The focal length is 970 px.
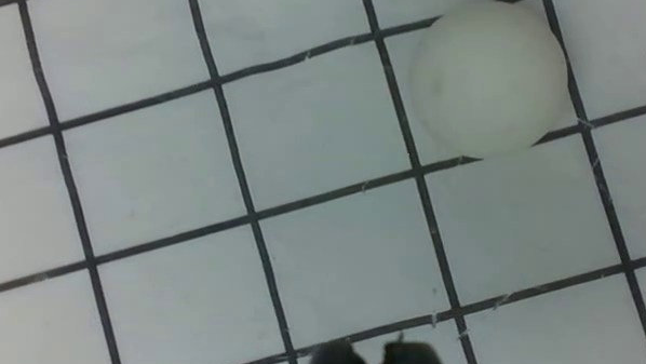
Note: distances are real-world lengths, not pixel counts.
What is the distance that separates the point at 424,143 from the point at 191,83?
68 millimetres

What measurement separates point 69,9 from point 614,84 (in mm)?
155

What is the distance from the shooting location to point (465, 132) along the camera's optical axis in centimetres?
24.1

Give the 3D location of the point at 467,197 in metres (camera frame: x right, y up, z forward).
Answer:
(0.040, -0.004, 0.268)

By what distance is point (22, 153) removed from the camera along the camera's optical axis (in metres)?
0.280

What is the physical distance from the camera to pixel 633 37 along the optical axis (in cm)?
26.7

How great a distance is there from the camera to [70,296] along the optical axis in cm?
27.6

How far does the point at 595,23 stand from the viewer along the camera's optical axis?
26.8 cm

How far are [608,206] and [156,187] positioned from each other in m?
0.126

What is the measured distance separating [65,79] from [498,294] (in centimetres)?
13.6

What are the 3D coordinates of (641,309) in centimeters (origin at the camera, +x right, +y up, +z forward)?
(8.6, -3.5, 26.2)

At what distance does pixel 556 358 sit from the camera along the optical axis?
10.36 inches

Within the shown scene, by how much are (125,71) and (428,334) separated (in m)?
0.113

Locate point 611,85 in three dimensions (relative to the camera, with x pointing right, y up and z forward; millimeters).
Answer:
(80, 27, 266)

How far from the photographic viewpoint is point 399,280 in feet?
0.879

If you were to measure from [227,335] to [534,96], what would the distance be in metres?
0.106

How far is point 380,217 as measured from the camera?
26.9cm

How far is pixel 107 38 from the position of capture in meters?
0.280
